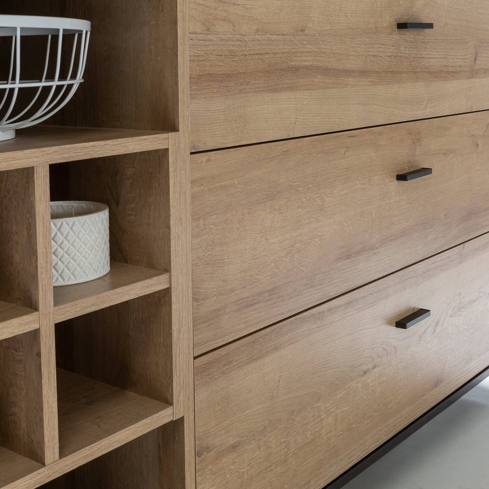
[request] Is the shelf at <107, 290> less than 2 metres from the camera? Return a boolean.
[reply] true
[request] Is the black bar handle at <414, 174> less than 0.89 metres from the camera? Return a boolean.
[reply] false
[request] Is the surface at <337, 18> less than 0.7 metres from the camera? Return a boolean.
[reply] false
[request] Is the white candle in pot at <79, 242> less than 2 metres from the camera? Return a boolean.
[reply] true
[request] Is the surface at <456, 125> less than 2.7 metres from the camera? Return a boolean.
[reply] true
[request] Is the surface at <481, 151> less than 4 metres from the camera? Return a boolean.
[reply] true
